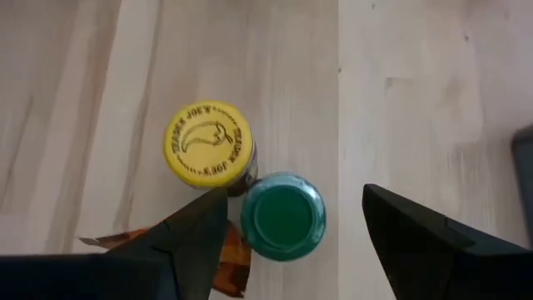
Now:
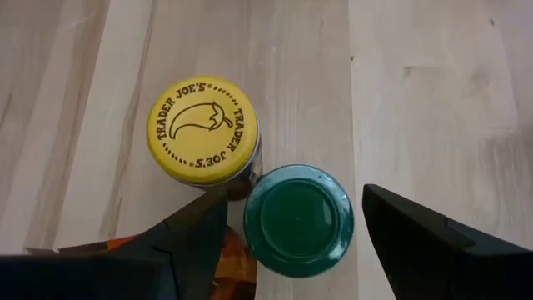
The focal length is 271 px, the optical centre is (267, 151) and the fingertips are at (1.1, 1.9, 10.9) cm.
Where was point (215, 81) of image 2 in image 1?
[218, 103]
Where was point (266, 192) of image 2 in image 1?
[258, 196]
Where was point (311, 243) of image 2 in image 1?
[293, 236]
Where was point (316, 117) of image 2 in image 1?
[306, 123]
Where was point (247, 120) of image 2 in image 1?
[244, 136]
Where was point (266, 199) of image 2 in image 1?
[259, 201]
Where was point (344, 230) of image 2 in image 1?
[318, 226]
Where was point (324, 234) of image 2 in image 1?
[303, 229]
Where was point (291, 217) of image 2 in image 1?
[278, 216]
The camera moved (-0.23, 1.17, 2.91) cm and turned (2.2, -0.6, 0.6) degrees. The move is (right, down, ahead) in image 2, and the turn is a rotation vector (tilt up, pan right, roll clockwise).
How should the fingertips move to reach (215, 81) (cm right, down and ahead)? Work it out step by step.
Same point in image 1: (218, 103)
Lens distortion: small
With the camera's turn undone = (218, 103) rotated by (-2.2, 0.6, -0.6) degrees = (221, 114)
Parallax in y = 114 − 81 = 33 px
Pixels from centre = 114 − 151 = -37 px
Depth = (focal length × move down − pixels from centre × move ahead) ÷ parallax = (271 × 1.17 − (-37) × 2.91) ÷ 33 = (317.07 − (-107.67)) ÷ 33 = 424.74 ÷ 33 = 12.9 cm
Right of the camera = (x − centre x) × depth ÷ focal length = (215 − 267) × 12.9 ÷ 271 = -2.5 cm
Down from the camera = (y − centre y) × depth ÷ focal length = (81 − 151) × 12.9 ÷ 271 = -3.3 cm
Offset = (right, down, depth) − fingertips = (-2.5, -3.3, 12.9) − (1.1, 1.9, 10.9) = (-3.6, -5.2, 2.0) cm
Would closing now pinch that exact spot? no
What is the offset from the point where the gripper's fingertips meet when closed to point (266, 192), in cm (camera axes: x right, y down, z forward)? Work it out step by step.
Same point in image 1: (258, 196)
Lens distortion: small
With the camera's turn undone = (258, 196) rotated by (-2.2, 0.6, -0.6) degrees = (261, 207)
Parallax in y = 207 − 192 = 15 px
Pixels from centre = 207 − 151 = 56 px
Depth = (focal length × move down − pixels from centre × move ahead) ÷ parallax = (271 × 1.17 − 56 × 2.91) ÷ 15 = (317.07 − 162.96) ÷ 15 = 154.11 ÷ 15 = 10.3 cm
Right of the camera = (x − centre x) × depth ÷ focal length = (266 − 267) × 10.3 ÷ 271 = 0.0 cm
Down from the camera = (y − centre y) × depth ÷ focal length = (192 − 151) × 10.3 ÷ 271 = 1.6 cm
Offset = (right, down, depth) − fingertips = (0.0, 1.6, 10.3) − (1.1, 1.9, 10.9) = (-1.1, -0.3, -0.6) cm
Would closing now pinch that exact spot? yes
